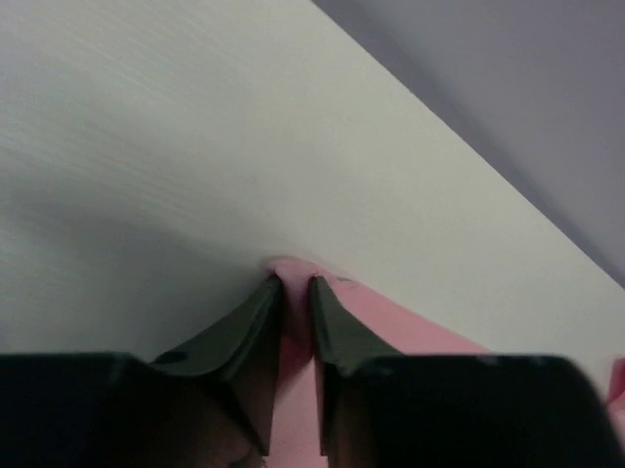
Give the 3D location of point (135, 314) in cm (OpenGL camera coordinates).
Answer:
(-5.8, -2.5, -12.7)

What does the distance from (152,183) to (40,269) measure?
0.042m

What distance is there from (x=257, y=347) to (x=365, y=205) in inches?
4.33

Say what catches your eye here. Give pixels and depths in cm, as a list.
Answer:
- pink cloth (410, 327): 19.6 cm

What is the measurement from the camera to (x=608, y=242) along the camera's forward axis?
0.288 meters

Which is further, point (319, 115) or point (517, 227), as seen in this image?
point (517, 227)

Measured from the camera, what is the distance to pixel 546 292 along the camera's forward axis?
268 mm

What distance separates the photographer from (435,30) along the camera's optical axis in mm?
164

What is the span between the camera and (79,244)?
117mm

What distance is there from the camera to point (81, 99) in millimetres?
116

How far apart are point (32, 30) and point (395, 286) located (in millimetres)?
168

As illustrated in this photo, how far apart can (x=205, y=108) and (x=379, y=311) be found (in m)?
0.117

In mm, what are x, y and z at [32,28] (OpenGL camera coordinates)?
(-79, 60, -108)

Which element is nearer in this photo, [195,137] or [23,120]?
[23,120]

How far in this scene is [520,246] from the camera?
0.811ft

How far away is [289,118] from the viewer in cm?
15.3

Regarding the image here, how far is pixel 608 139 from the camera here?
19.8cm

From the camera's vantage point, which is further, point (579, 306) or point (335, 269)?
point (579, 306)
